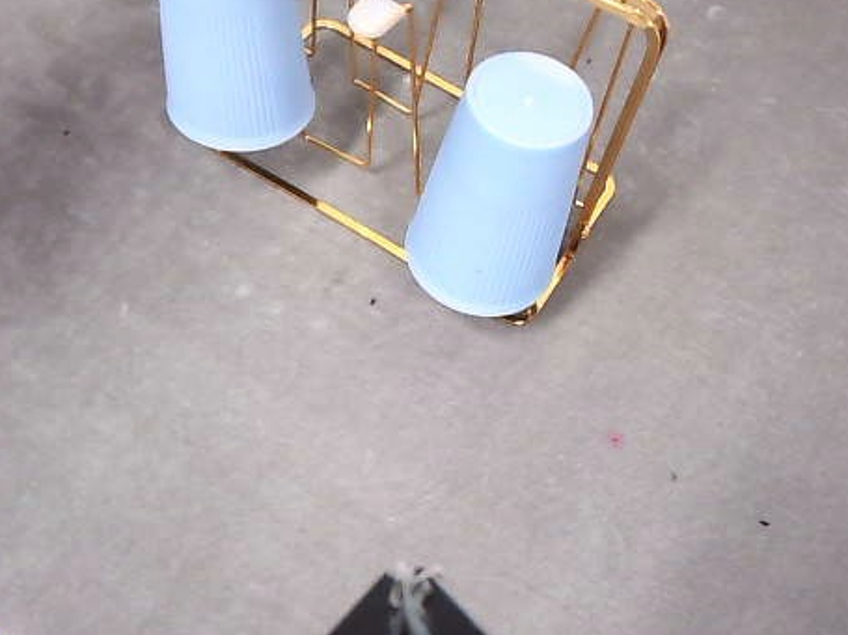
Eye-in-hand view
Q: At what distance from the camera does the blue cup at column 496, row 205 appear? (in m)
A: 0.376m
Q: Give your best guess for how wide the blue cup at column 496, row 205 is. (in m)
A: 0.066m
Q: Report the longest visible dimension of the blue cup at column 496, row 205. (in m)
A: 0.125m
